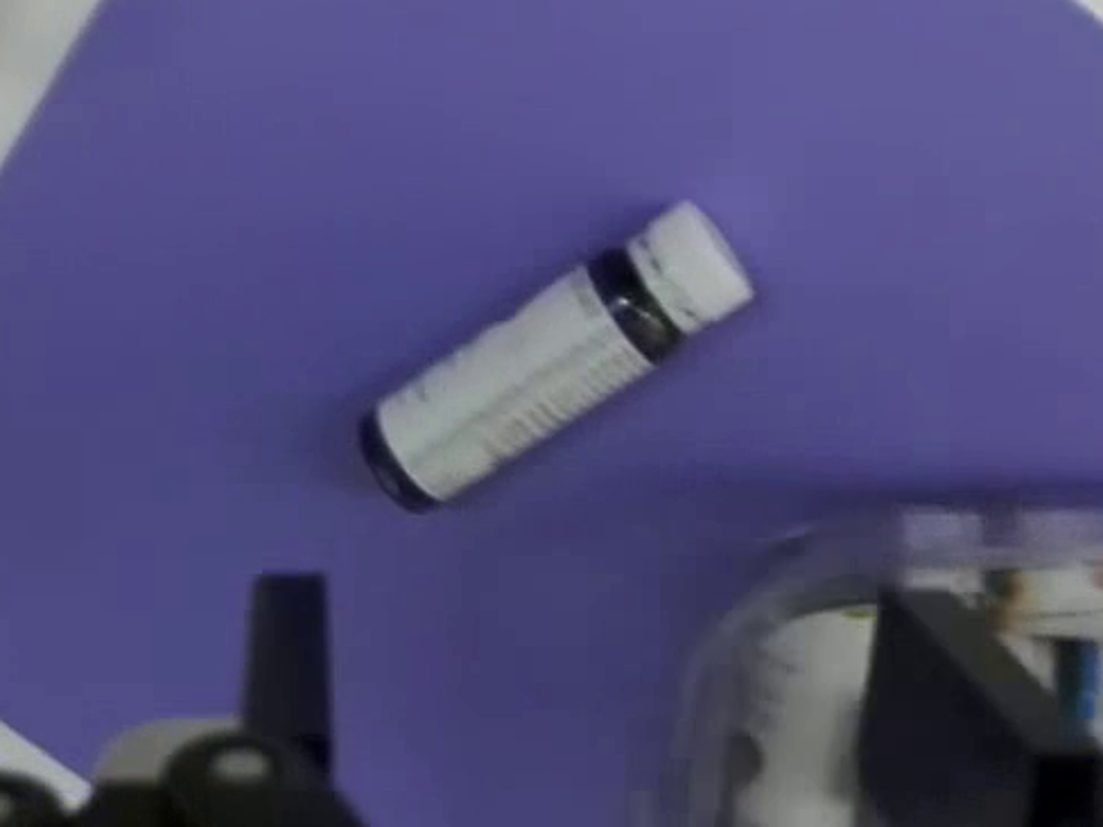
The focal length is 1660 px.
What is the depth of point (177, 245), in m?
0.34
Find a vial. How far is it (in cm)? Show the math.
Position in the image: (615, 317)
Edges: (375, 477), (727, 243)
Apparent size = √((727 - 375)² + (477 - 243)²) = 423 px
True size ≈ 8.0 cm
Depth = focal length × true size / apparent size = 1660 × 8.0 / 423 = 31.4 cm
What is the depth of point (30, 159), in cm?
34.3
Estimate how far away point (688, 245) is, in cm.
30.3
